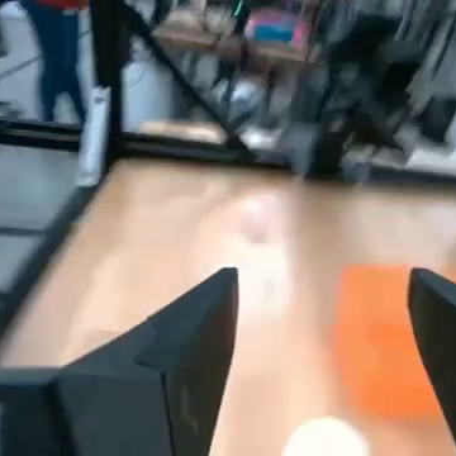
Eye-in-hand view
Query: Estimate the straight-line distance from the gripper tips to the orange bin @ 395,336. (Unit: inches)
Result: 14.1
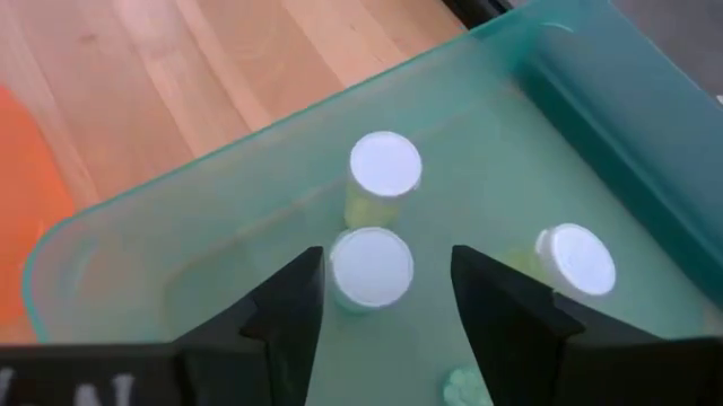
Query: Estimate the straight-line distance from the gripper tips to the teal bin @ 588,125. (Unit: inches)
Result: 6.3
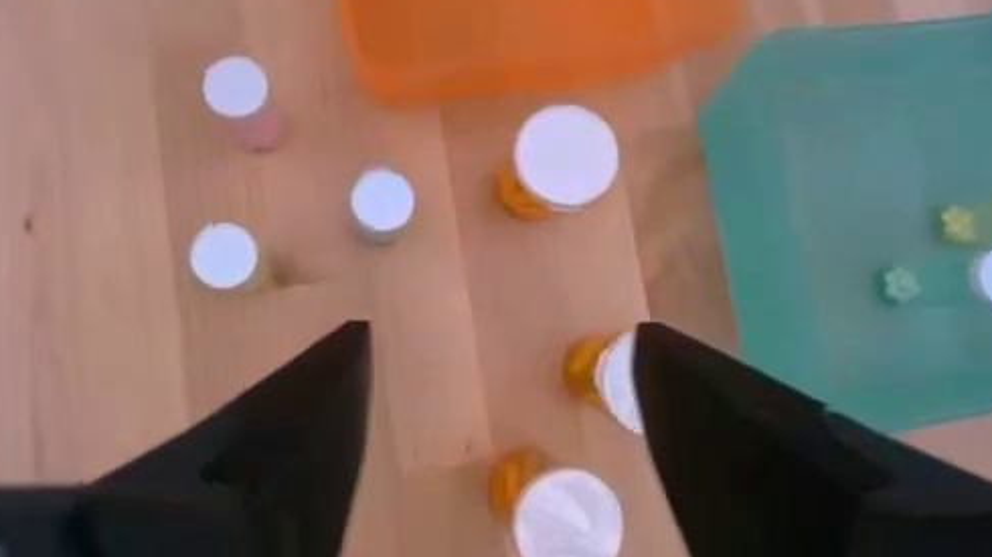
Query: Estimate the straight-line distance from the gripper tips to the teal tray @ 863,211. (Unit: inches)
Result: 13.2
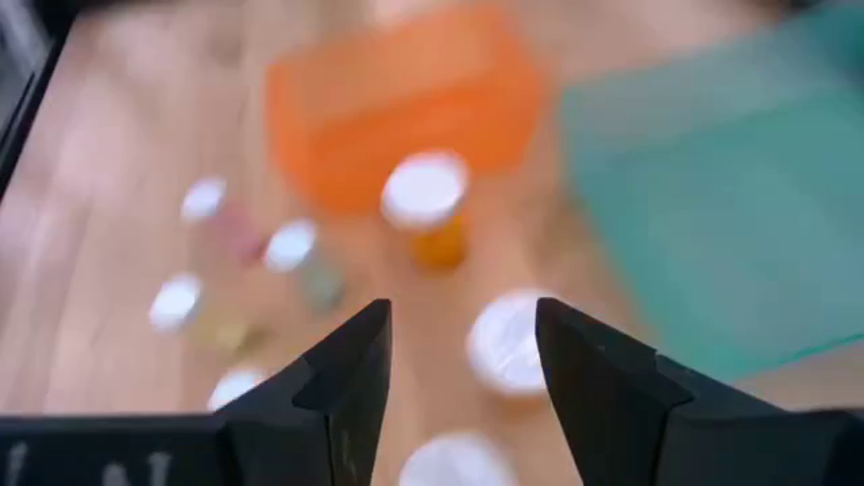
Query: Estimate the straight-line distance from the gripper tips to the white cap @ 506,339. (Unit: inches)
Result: 3.4
